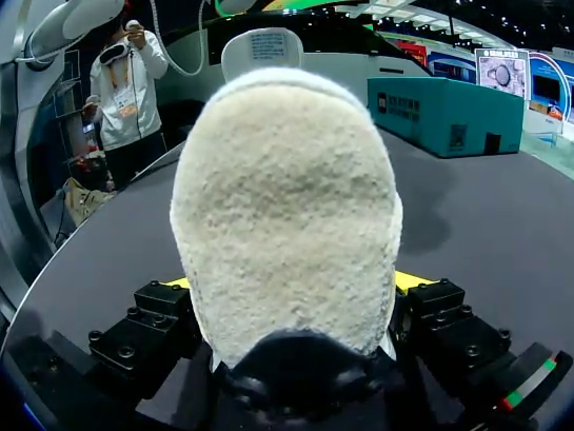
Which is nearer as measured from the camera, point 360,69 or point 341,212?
point 341,212

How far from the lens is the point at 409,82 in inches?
13.50

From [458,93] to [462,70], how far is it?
16.829ft

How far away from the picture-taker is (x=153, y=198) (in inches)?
12.15

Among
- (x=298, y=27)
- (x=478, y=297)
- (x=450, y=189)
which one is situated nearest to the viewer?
(x=478, y=297)

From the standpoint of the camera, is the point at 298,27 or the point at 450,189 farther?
the point at 298,27

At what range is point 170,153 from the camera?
1.916ft

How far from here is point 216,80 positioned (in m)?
2.053

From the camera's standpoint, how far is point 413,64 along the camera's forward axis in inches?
78.35

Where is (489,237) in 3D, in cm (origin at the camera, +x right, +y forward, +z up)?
(18.2, 14.1, -2.7)

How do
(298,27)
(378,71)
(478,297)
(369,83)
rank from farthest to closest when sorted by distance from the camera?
(378,71), (298,27), (369,83), (478,297)

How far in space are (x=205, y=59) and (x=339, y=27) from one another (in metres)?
1.613

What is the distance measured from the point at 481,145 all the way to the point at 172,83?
2800 mm

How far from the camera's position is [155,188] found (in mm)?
348

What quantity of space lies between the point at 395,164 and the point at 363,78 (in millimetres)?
2446

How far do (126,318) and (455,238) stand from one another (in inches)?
8.88

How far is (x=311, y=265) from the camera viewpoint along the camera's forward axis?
0.055m

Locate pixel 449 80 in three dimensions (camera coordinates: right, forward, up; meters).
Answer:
(0.258, 0.236, 0.208)

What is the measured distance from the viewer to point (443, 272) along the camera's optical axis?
0.425 ft

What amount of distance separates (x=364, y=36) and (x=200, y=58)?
195.8 cm

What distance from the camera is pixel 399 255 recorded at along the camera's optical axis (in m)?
0.155

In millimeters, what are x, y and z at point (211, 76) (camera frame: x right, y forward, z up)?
(-872, 2028, 1509)

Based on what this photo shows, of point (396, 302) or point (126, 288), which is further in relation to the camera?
point (126, 288)
